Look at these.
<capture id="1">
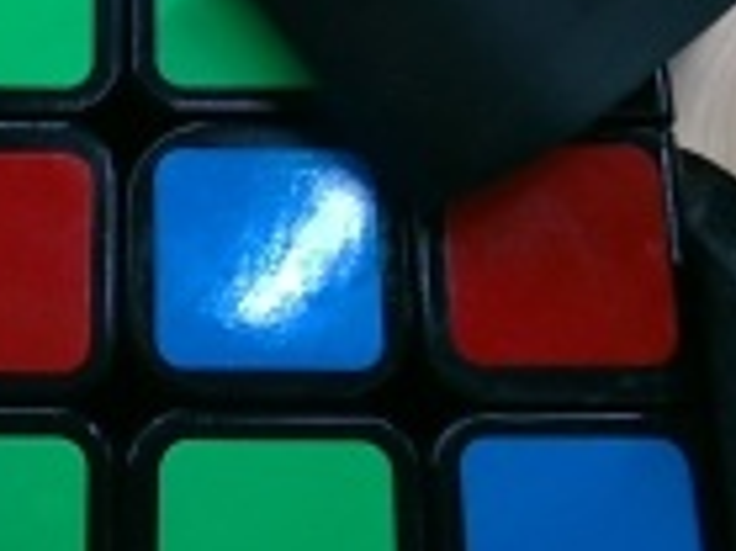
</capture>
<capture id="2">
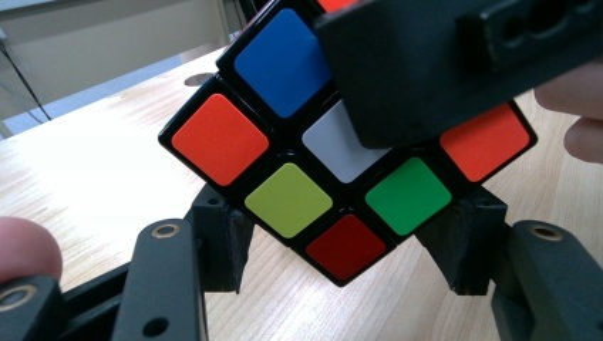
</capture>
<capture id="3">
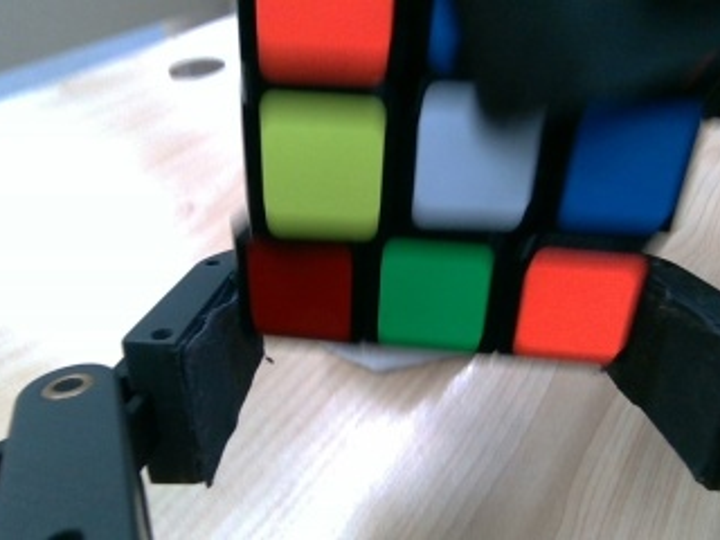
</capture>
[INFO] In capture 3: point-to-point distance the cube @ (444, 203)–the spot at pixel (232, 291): 4.1 cm
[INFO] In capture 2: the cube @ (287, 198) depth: 8.7 cm
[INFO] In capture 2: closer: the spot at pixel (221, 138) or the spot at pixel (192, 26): the spot at pixel (221, 138)
